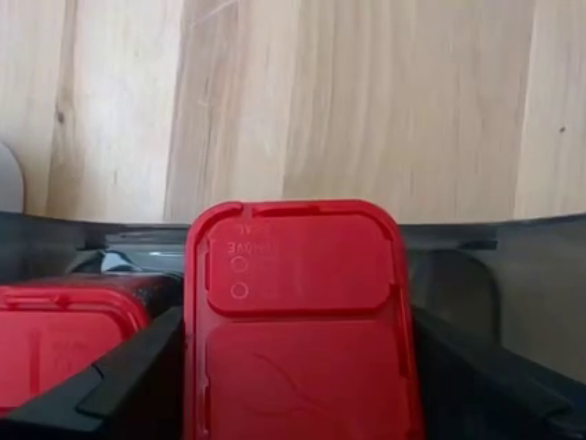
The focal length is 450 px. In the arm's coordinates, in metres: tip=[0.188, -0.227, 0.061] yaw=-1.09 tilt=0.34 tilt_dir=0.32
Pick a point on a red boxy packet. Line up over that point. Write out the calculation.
Red boxy packet: pixel (299, 371)
Going straight down, the gripper lands at: (286, 328)
Offset right in the picture ≈ -0.001 m
Offset up in the picture ≈ -0.004 m
Picture right, in the arm's axes = (cos(yaw), sin(yaw)) = (cos(-1.09), sin(-1.09)) = (0.462, -0.887)
Picture up, in the arm's axes = (-sin(yaw), cos(yaw)) = (0.887, 0.462)
Move = offset right · picture right + offset up · picture up = -0.001 · (0.462, -0.887) + (-0.004) · (0.887, 0.462) = (-0.004, -0.001) m
Target = tip + move = (0.188, -0.227) + (-0.004, -0.001) = (0.184, -0.228) m
Length of the move = √((-0.004)² + (-0.001)²) = 0.004 m
Lined up before moving (within 0.02 m)? 0.004 < 0.02, so yes
